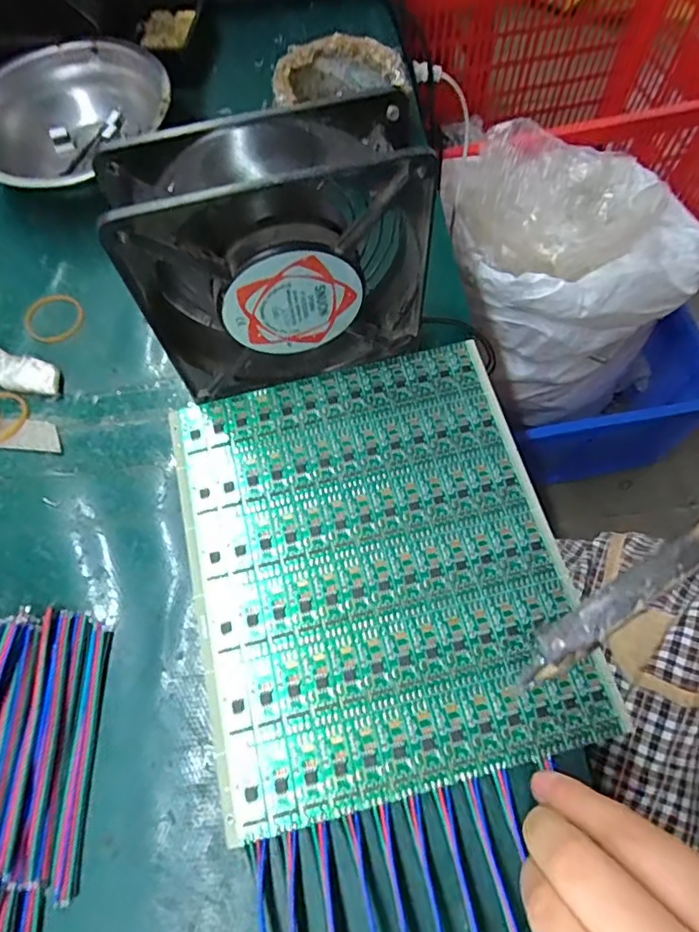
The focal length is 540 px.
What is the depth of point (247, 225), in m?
0.22
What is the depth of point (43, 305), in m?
0.31
